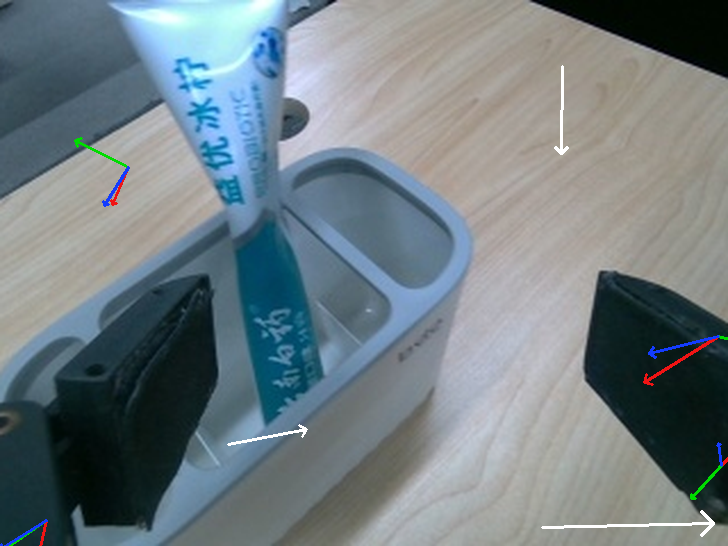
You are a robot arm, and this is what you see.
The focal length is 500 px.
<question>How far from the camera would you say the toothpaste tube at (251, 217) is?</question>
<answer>I'd estimate 13.7 cm.</answer>
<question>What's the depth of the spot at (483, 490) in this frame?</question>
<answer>The depth is 22.3 cm.</answer>
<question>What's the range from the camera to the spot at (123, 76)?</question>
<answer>139.3 cm from the camera.</answer>
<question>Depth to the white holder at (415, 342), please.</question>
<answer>It's roughly 15.7 cm from the lens.</answer>
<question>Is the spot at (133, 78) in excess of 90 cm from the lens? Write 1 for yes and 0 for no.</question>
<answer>1</answer>
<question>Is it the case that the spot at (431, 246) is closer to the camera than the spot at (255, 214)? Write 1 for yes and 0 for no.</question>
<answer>0</answer>
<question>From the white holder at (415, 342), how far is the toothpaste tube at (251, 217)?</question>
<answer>Looks like 6.4 cm.</answer>
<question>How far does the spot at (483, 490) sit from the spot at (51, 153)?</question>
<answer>I'd say 138.5 cm.</answer>
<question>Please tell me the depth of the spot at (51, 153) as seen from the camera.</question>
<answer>Around 123.5 cm.</answer>
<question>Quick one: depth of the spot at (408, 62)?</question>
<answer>Looks like 39.5 cm.</answer>
